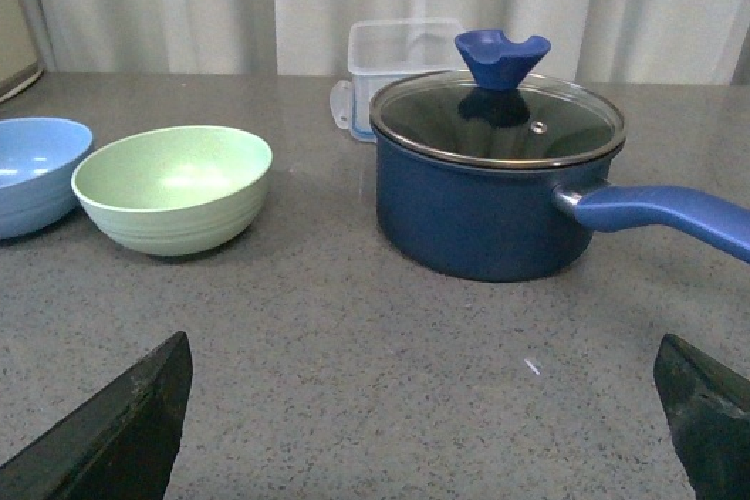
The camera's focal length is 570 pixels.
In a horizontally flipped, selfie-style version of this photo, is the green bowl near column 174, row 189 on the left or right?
right

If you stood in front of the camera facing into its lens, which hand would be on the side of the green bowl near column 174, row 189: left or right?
right

